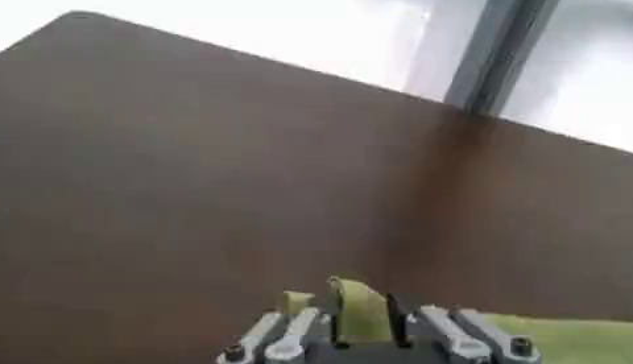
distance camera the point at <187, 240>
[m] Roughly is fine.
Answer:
It's about 0.30 meters away.
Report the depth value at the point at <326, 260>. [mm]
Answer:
309 millimeters.
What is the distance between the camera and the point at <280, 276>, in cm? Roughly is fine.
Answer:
Looks like 29 centimeters.
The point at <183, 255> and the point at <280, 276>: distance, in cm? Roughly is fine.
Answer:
roughly 6 centimeters
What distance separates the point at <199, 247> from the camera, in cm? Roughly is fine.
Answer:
Roughly 30 centimeters from the viewpoint.
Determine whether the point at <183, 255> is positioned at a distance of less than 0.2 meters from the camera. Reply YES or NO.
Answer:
NO
